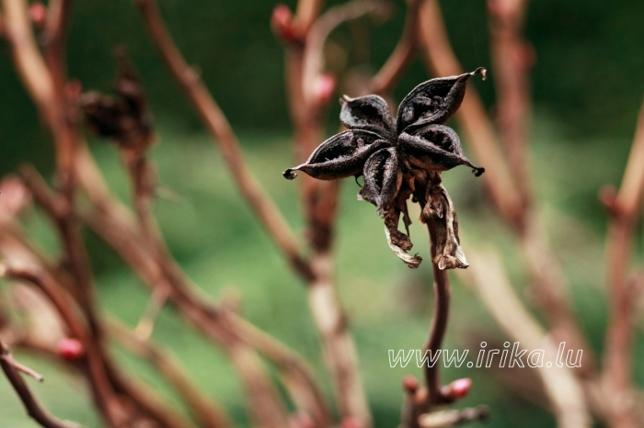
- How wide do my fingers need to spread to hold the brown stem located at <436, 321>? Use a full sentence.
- The brown stem located at <436, 321> has a width of 0.5cm.
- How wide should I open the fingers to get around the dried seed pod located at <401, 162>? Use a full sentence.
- A gripper closing on the dried seed pod located at <401, 162> needs an opening of about 6.3cm.
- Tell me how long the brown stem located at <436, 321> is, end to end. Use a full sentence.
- The real-world length of the brown stem located at <436, 321> comes to approximately 7.2cm.
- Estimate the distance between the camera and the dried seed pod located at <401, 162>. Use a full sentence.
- From where the picture was taken, the dried seed pod located at <401, 162> is about 33.8cm away.
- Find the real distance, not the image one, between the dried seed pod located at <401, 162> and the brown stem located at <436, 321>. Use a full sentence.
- The dried seed pod located at <401, 162> and the brown stem located at <436, 321> are 7.1cm apart.
